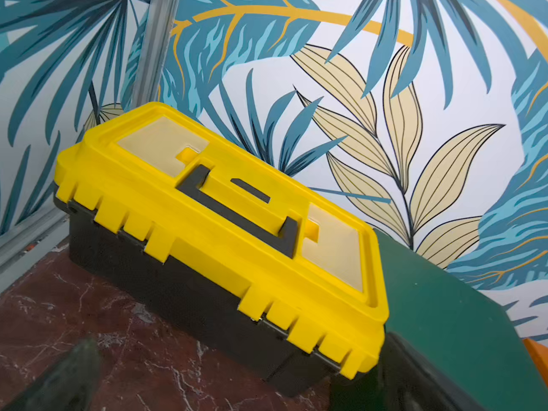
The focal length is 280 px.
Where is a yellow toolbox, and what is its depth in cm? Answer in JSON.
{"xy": [238, 254], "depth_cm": 26.2}
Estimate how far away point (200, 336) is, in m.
0.351
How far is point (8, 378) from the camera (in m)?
0.264
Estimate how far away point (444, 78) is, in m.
0.448
